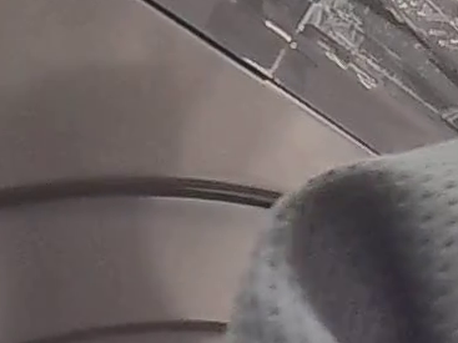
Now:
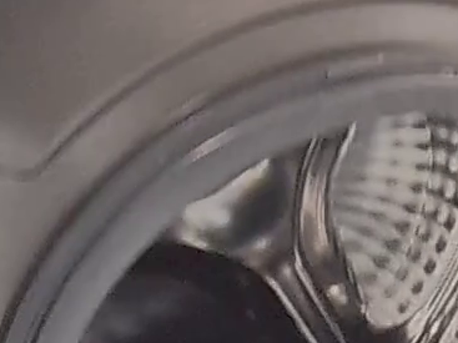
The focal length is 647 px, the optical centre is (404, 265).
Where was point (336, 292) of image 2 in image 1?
out of view
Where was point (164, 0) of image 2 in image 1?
out of view
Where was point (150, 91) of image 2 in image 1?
out of view
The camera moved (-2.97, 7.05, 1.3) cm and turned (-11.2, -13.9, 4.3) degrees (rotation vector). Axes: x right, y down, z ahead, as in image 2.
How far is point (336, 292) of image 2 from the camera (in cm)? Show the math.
In image 1: out of view, so can't triangulate
Depth by eye ≈ 58.5 cm
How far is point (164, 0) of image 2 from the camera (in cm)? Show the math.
In image 1: out of view, so can't triangulate
Depth by eye ≈ 16.9 cm
